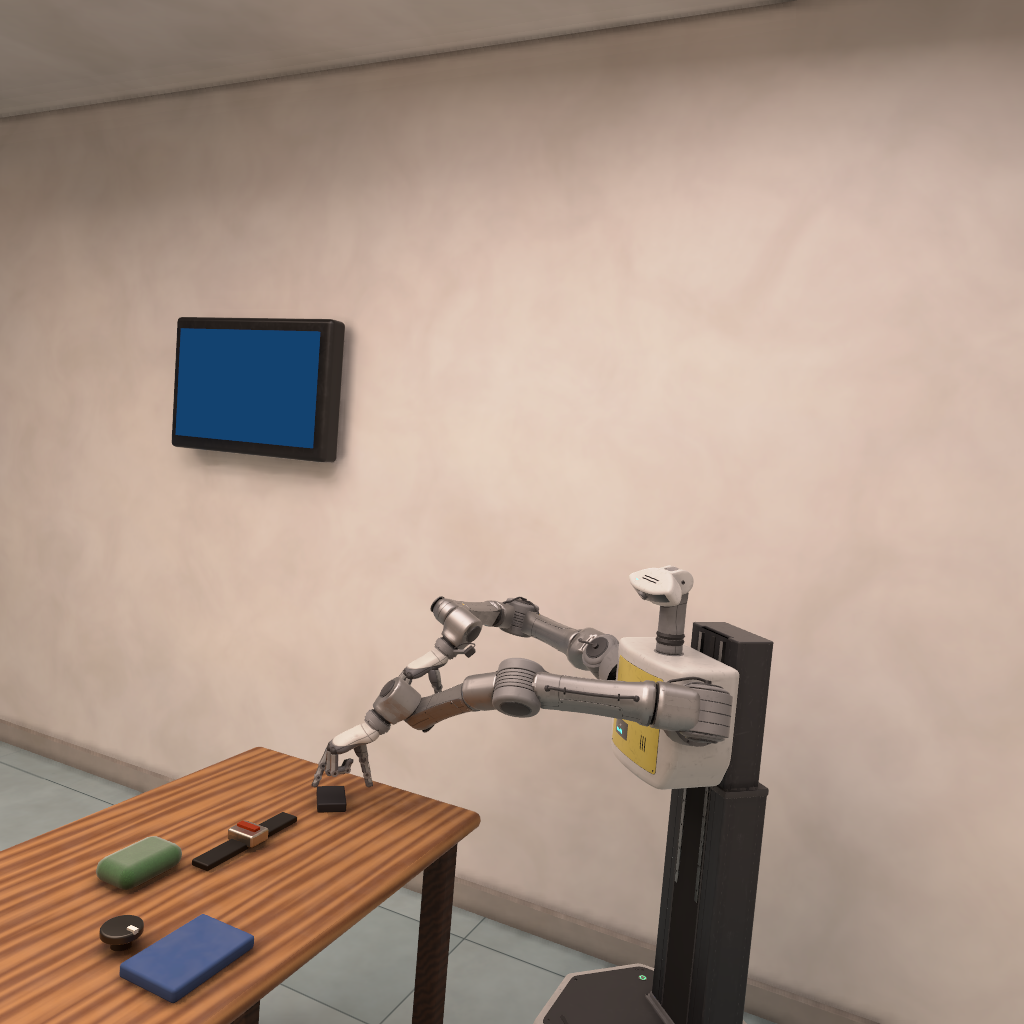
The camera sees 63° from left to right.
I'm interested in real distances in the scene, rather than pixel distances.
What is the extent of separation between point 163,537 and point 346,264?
1.430 meters

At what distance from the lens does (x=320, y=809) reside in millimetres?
1895

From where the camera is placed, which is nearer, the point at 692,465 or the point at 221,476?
the point at 692,465

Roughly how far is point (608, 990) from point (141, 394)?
291.5 cm

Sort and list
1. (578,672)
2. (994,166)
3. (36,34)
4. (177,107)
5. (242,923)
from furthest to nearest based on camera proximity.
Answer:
(177,107)
(36,34)
(578,672)
(994,166)
(242,923)

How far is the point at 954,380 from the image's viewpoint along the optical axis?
7.360 feet

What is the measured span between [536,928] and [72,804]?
2034mm

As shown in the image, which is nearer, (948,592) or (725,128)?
(948,592)

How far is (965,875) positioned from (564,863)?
119.8 centimetres

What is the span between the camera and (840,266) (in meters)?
2.357

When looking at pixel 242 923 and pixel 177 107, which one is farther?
pixel 177 107

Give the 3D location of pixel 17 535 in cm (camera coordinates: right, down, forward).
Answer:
(-236.8, 11.3, 399.9)

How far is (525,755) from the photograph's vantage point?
285.2 centimetres

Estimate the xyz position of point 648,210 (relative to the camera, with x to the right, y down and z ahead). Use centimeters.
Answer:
(42.4, -93.6, 259.2)

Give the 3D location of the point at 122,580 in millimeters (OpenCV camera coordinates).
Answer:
(-1722, 303, 3692)

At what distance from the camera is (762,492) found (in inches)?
97.40

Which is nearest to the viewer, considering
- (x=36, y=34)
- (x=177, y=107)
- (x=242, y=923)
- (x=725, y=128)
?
(x=242, y=923)

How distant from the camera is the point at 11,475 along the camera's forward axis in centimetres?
400.2

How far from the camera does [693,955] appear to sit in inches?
77.72

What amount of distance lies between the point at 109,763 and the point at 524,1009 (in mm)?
2260

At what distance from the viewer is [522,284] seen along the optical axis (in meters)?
2.789

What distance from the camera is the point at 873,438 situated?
7.665 ft

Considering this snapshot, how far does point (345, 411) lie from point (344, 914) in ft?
6.502
